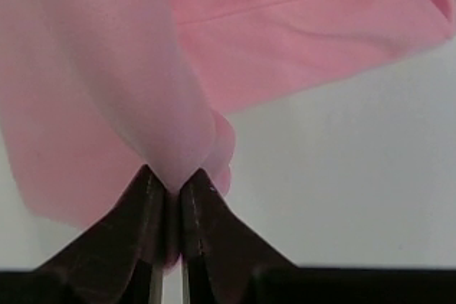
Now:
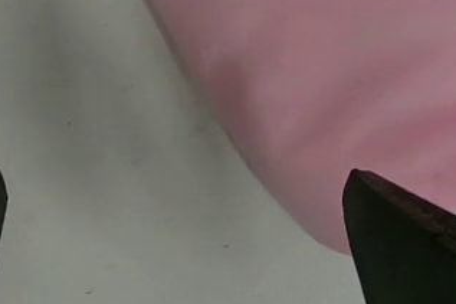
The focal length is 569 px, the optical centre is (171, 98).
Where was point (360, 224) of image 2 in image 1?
on the gripper
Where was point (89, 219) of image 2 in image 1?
out of view
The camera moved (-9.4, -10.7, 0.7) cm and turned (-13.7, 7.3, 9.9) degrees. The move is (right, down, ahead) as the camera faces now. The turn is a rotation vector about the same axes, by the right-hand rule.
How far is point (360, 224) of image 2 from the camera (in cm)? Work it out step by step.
In image 1: it moves with the camera, so can't triangulate
Estimated depth ≈ 13.4 cm
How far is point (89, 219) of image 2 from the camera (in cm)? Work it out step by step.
In image 1: out of view, so can't triangulate
Estimated depth ≈ 24.8 cm
